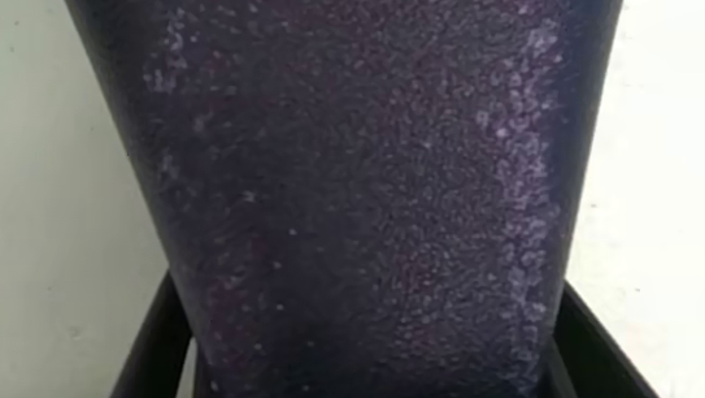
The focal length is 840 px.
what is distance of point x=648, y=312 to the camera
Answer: Around 5.6 inches.
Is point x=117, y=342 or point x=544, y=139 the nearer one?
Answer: Point x=544, y=139, by the look of it.
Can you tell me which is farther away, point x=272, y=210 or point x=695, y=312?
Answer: Point x=695, y=312 is the more distant one.
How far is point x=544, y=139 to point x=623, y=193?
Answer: My estimate is 3.2 inches.
